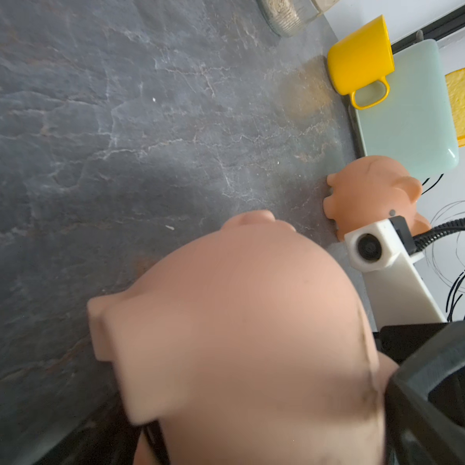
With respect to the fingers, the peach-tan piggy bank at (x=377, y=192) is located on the right.
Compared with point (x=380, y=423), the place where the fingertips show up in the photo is higher.
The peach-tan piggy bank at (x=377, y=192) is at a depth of 0.30 m.
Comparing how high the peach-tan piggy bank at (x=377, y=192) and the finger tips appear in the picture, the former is higher.
